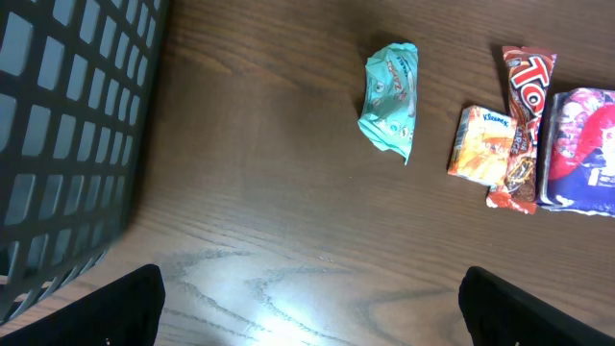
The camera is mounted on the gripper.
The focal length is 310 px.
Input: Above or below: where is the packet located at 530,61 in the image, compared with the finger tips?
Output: In the image, the packet located at 530,61 is above the finger tips.
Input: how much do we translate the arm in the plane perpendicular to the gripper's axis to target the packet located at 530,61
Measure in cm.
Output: Needs 22.3 cm to the right and 3.6 cm up to point at the packet located at 530,61.
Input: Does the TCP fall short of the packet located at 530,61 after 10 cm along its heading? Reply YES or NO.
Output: YES
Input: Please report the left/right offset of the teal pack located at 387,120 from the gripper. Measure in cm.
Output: Approximately 7.5 cm to the right.
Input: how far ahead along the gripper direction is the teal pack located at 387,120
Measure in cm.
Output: It's 22.2 cm.
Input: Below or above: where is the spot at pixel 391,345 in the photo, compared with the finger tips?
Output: The spot at pixel 391,345 appears below the finger tips in the photo.
